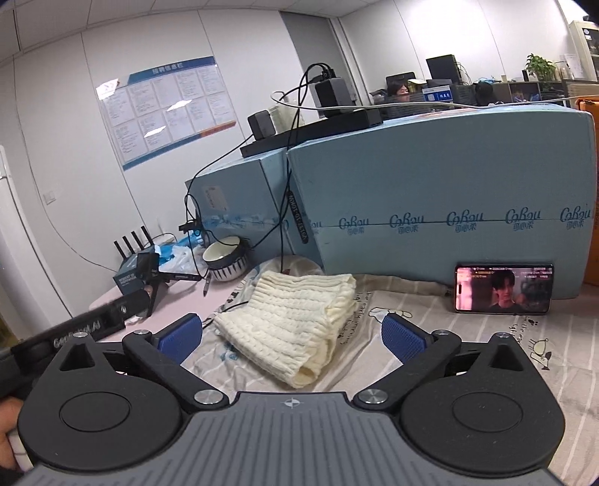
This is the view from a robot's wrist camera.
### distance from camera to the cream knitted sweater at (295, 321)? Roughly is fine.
0.41 m

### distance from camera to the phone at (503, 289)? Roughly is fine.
0.31 m

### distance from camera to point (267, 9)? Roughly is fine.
2.46 m

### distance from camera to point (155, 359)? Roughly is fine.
0.07 m

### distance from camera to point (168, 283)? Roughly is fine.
0.76 m

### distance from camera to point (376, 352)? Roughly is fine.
0.34 m

